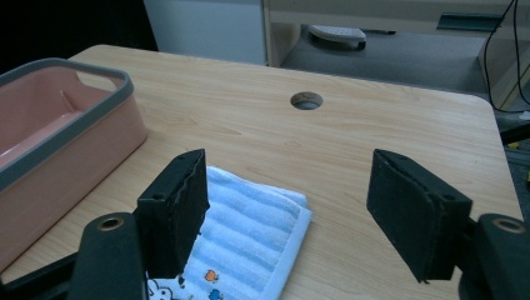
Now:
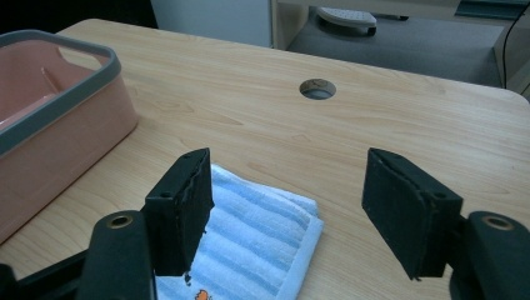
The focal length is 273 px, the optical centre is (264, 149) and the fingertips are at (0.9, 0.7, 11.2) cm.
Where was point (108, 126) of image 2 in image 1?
[122, 139]
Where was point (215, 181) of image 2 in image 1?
[218, 182]
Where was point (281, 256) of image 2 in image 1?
[276, 240]
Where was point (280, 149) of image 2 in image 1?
[274, 154]
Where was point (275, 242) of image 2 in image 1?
[271, 230]
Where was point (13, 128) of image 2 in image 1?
[45, 143]
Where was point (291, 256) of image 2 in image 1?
[285, 240]
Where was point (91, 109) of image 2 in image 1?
[109, 124]
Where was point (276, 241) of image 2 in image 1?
[272, 229]
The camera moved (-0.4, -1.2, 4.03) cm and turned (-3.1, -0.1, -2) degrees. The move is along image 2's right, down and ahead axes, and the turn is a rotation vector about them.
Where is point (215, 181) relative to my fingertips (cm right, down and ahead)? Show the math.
In image 1: (218, 182)
Lens distortion: small
With the camera's turn undone = (218, 182) rotated by (3.1, 0.1, 2) degrees = (218, 165)
Parallax in y = 165 - 181 = -16 px
Pixels from centre = 165 - 149 = 16 px
Depth = (focal length * move down - pixels from centre * move ahead) / parallax = (273 * (-1.2) - 16 * 4.03) / (-16) = (-327.6 - 64.48) / (-16) = -392.08 / (-16) = 24.5 cm
Right of the camera = (x - centre x) * depth / focal length = (215 - 264) * 24.5 / 273 = -4.4 cm
Down from the camera = (y - centre y) * depth / focal length = (181 - 149) * 24.5 / 273 = 2.9 cm
Offset = (right, down, depth) - fingertips = (-4.4, 2.9, 24.5) - (0.9, 0.7, 11.2) = (-5.3, 2.2, 13.3) cm
Between the fingers? no
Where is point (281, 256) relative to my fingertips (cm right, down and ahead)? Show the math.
In image 1: (276, 240)
Lens distortion: small
With the camera's turn undone = (276, 240) rotated by (3.1, 0.1, 2) degrees = (273, 224)
Parallax in y = 224 - 256 = -32 px
Pixels from centre = 224 - 149 = 75 px
Depth = (focal length * move down - pixels from centre * move ahead) / parallax = (273 * (-1.2) - 75 * 4.03) / (-32) = (-327.6 - 302.25) / (-32) = -629.85 / (-32) = 19.7 cm
Right of the camera = (x - centre x) * depth / focal length = (281 - 264) * 19.7 / 273 = 1.2 cm
Down from the camera = (y - centre y) * depth / focal length = (256 - 149) * 19.7 / 273 = 7.7 cm
Offset = (right, down, depth) - fingertips = (1.2, 7.7, 19.7) - (0.9, 0.7, 11.2) = (0.3, 7.0, 8.5) cm
Between the fingers? no
